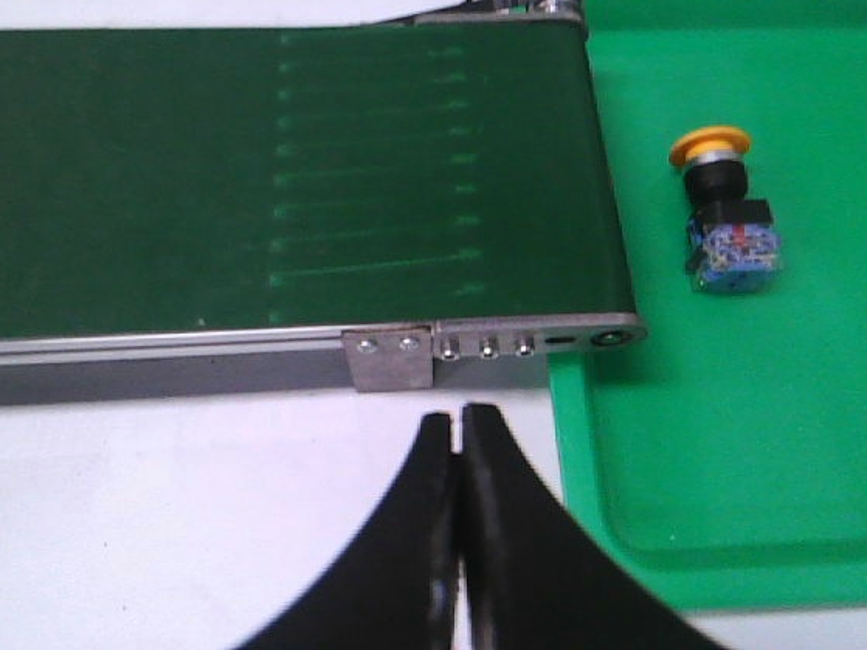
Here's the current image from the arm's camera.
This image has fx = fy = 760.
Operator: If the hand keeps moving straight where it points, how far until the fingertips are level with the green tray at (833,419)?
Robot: 19.4 cm.
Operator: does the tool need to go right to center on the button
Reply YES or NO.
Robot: YES.
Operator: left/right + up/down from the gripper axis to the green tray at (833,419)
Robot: 16.1 cm right, 11.3 cm down.
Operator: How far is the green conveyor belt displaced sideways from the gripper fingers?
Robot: 7.7 cm left.
